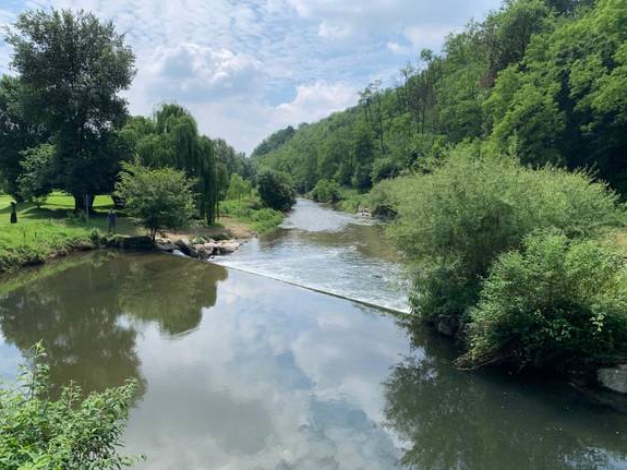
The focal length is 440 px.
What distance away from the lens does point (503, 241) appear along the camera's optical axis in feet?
38.3

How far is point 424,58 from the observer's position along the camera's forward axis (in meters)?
74.7

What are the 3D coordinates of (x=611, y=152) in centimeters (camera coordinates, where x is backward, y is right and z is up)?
(-3069, 2057, 572)

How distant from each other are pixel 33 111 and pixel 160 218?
567 inches

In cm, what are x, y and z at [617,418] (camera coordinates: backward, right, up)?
(-836, 572, -345)

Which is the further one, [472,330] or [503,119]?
[503,119]

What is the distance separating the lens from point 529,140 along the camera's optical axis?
1322 inches

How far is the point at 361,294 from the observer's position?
1723 cm

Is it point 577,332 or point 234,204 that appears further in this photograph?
point 234,204

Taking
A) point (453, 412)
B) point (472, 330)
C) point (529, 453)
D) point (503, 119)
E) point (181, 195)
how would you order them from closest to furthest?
1. point (529, 453)
2. point (453, 412)
3. point (472, 330)
4. point (181, 195)
5. point (503, 119)

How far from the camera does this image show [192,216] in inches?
1110

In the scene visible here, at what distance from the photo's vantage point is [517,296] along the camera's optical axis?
948 centimetres

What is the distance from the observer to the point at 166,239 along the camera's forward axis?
27.8 metres

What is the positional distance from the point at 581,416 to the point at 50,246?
77.6ft

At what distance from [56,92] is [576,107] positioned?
36318mm

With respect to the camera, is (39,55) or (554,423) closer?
(554,423)

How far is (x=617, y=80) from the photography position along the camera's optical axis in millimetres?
27744

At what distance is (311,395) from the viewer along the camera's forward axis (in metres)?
9.55

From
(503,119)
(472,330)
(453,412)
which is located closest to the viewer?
(453,412)

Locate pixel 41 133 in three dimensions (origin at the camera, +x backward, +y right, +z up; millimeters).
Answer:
(-39009, -24039, 8975)

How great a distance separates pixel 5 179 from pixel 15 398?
42878 millimetres

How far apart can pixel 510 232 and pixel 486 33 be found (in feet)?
174

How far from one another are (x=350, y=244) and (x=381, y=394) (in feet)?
67.0
